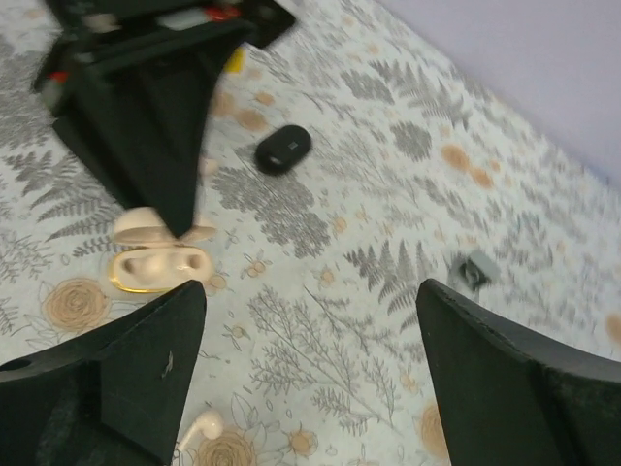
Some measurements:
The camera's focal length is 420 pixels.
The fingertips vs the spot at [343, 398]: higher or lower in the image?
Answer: higher
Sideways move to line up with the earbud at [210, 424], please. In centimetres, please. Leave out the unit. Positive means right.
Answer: -6.7
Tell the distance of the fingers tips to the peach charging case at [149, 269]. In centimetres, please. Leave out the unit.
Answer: 9.8
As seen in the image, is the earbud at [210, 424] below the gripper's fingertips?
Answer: yes
